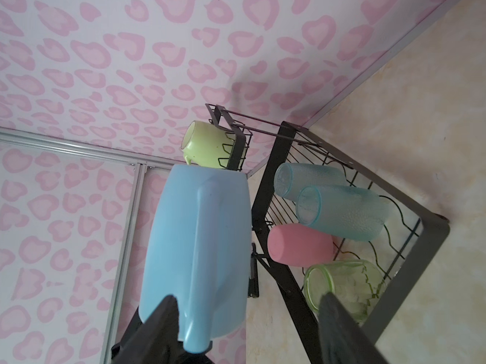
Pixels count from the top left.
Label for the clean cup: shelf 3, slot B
Which one is deeper in the image, the light-blue mug seen at (196, 244) or the pink cup seen at (299, 244)? The pink cup
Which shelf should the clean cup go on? The clean cup should go on shelf 3.
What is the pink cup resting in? The pink cup is in the dark wire rack.
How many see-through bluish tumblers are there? Two
Could you tell me whether the light-blue mug seen at (196, 244) would fit into a gap 10 cm wide? True or false? True
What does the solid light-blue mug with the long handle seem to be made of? Plastic
For this image, determine the depth of the dish rack seen at (429, 236). About 28.2 cm
